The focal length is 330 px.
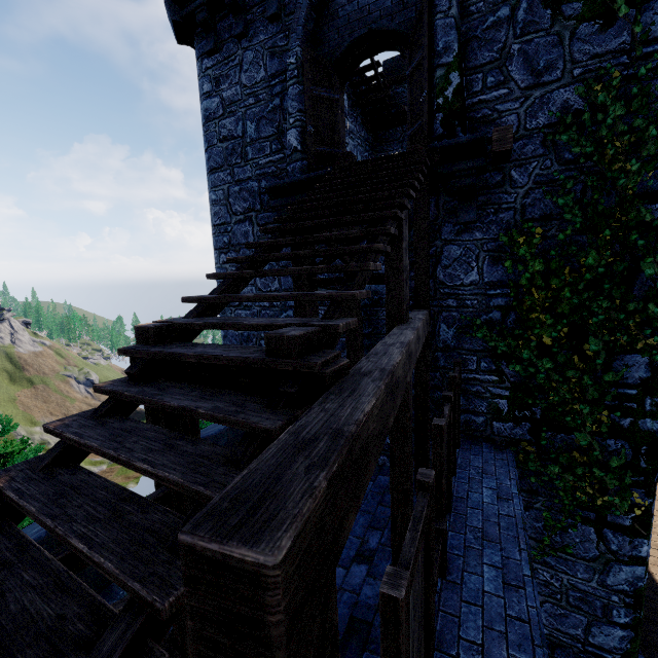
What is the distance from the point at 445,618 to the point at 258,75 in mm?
10360

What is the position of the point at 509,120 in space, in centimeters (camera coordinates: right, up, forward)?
(303, 350, 552)

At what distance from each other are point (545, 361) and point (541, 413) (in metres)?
1.03

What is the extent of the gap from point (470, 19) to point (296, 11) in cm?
374

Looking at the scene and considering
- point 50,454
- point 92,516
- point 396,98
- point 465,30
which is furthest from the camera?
point 396,98

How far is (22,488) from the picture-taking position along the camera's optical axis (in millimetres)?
1892

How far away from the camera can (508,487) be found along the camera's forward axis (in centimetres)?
506

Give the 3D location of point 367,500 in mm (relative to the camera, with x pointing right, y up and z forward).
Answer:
(755, -3354, 6445)

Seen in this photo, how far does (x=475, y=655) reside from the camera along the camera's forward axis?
2852mm

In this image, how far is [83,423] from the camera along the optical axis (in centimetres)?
228

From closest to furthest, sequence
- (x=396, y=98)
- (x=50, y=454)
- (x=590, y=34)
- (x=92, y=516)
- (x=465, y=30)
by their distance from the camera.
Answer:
(x=92, y=516)
(x=50, y=454)
(x=590, y=34)
(x=465, y=30)
(x=396, y=98)

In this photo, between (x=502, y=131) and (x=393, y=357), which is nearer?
(x=393, y=357)

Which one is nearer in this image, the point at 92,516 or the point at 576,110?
the point at 92,516

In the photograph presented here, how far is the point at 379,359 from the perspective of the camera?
8.18 feet

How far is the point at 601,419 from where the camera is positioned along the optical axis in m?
5.47

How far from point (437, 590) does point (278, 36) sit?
10.4 meters

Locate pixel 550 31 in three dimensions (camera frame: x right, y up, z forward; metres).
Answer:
(3.43, 4.61, 5.10)

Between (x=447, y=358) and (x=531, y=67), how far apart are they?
16.5ft

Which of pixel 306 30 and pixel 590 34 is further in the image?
pixel 306 30

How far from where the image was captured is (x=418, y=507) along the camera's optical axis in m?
2.39

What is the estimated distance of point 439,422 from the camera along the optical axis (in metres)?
3.54

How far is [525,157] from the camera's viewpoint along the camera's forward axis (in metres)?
5.48

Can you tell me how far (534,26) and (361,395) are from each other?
6897 mm
